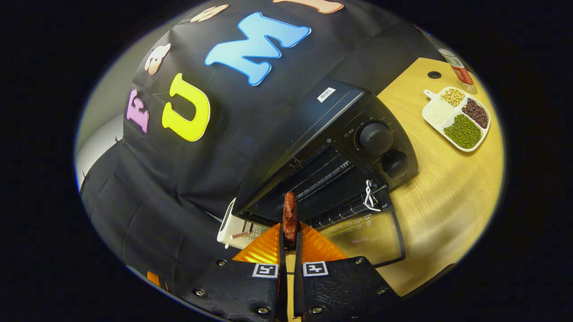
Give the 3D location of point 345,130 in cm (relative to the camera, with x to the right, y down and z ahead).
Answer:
(5.5, -3.6, 12.4)

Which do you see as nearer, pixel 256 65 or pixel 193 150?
pixel 256 65

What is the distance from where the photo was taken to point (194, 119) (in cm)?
48.7

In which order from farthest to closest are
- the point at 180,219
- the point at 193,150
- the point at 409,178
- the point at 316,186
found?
the point at 180,219 → the point at 193,150 → the point at 316,186 → the point at 409,178

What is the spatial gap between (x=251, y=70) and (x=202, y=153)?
0.475m

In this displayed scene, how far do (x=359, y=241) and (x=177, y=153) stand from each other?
857mm

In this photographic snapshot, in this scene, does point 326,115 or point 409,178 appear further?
point 409,178

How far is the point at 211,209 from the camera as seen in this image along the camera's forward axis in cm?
80.4

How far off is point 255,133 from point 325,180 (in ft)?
1.177

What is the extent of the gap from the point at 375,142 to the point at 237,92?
484 millimetres

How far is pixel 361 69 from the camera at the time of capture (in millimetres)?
313

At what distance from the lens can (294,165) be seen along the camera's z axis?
160 mm

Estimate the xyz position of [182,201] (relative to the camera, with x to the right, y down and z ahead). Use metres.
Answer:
(-0.755, 0.308, 0.798)

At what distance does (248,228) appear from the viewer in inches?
16.34

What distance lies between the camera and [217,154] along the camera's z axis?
62.2cm

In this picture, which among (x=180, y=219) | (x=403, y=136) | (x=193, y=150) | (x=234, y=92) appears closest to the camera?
(x=403, y=136)

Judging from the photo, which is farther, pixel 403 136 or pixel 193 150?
pixel 193 150

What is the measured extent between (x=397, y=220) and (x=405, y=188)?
0.061 metres

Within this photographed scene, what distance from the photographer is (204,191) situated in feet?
2.410

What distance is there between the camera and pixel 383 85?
0.323 m

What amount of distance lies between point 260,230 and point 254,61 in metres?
0.625

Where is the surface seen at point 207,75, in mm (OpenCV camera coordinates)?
(-303, -380, 382)

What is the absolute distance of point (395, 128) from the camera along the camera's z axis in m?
0.120
